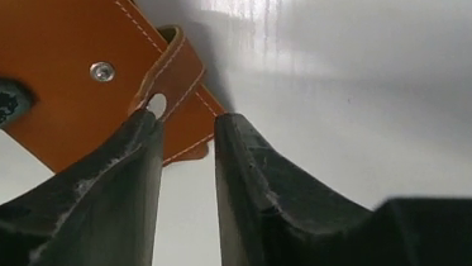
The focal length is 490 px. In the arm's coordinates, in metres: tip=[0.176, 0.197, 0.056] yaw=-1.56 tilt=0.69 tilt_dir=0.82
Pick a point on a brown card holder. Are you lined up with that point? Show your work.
Brown card holder: at (53, 22)
Spot straight below the gripper: (260, 66)
Gap right in the picture ≈ -0.058 m
Gap up in the picture ≈ 0.023 m
Picture right, in the arm's axes = (cos(yaw), sin(yaw)) = (cos(-1.56), sin(-1.56)) = (0.011, -1.000)
Picture up, in the arm's axes = (-sin(yaw), cos(yaw)) = (1.000, 0.011)
Move = gap right × picture right + gap up × picture up = -0.058 × (0.011, -1.000) + 0.023 × (1.000, 0.011) = (0.022, 0.058) m
Target = tip + move = (0.176, 0.197) + (0.022, 0.058) = (0.198, 0.255) m
Length of the move = √(0.022² + 0.058²) = 0.062 m
Lined up (within 0.02 m)? 0.062 ≥ 0.02, so no
